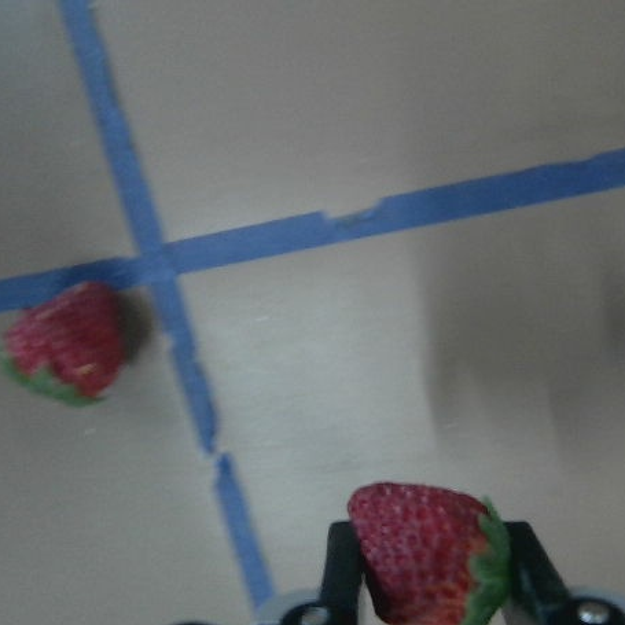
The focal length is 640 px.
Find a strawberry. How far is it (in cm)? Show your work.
Location: (434, 543)
Opposite edges: (364, 563), (508, 563)
Span in the image = 508 - 364 = 144 px
True span: about 3.0 cm
Distance from the camera = focal length * true span / span in the image = 640 * 3.0 / 144 = 13.3 cm
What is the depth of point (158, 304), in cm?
19.6
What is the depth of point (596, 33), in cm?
16.3
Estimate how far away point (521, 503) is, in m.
0.199
